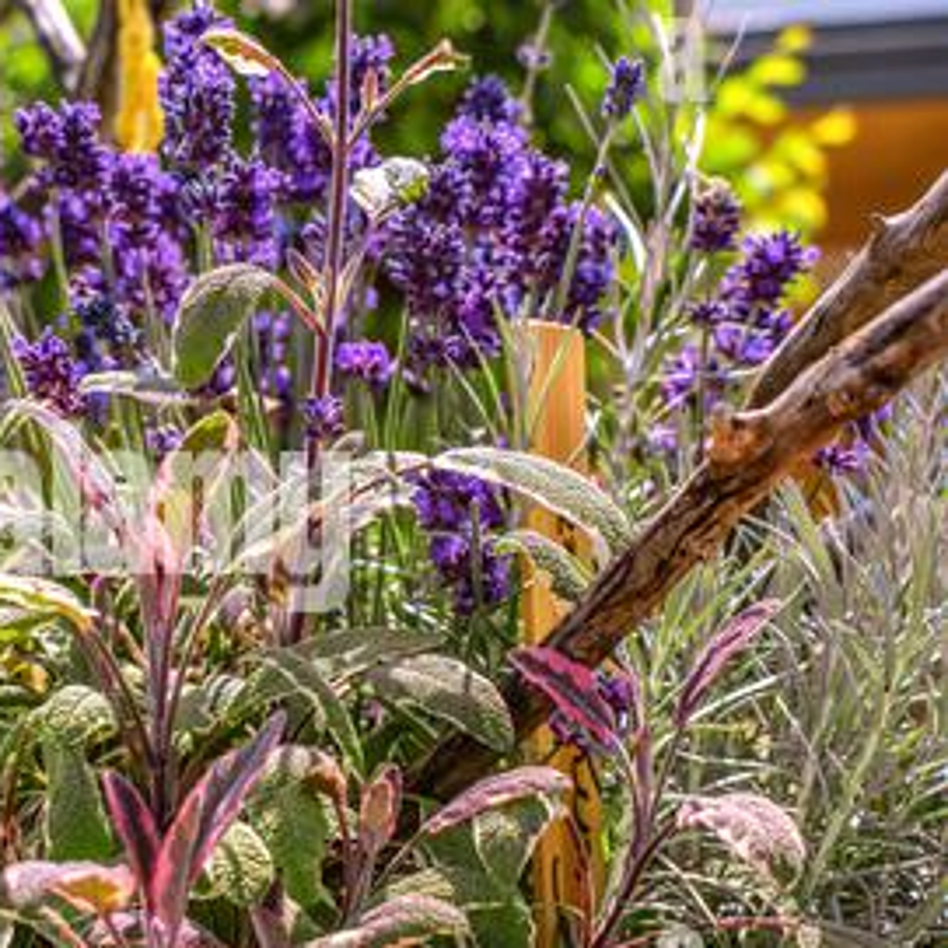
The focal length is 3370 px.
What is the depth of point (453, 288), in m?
1.149
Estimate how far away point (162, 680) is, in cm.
102.2
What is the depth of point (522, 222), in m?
1.183
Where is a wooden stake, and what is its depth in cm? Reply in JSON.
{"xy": [543, 610], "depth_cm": 110.0}
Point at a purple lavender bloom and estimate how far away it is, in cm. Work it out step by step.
Position in the image: (463, 536)
Endpoints: (442, 470), (484, 603)
Span in pixels = √((484 − 442)² + (603 − 470)²) = 139 px
True span ≈ 4.7 cm
Distance = focal length × true span ÷ span in pixels = 3370 × 4.7 ÷ 139 = 113.9 cm
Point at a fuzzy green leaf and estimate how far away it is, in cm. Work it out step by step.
Position in the image: (547, 491)
Endpoints: (446, 453), (634, 529)
Span in pixels = √((634 − 446)² + (529 − 453)²) = 203 px
True span ≈ 6.2 cm
Distance = focal length × true span ÷ span in pixels = 3370 × 6.2 ÷ 203 = 102.9 cm
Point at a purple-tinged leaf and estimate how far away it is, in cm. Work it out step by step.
Position in the image: (208, 820)
Endpoints: (155, 911), (278, 711)
Span in pixels = √((278 − 155)² + (911 − 711)²) = 235 px
True span ≈ 6.5 cm
Distance = focal length × true span ÷ span in pixels = 3370 × 6.5 ÷ 235 = 93.2 cm
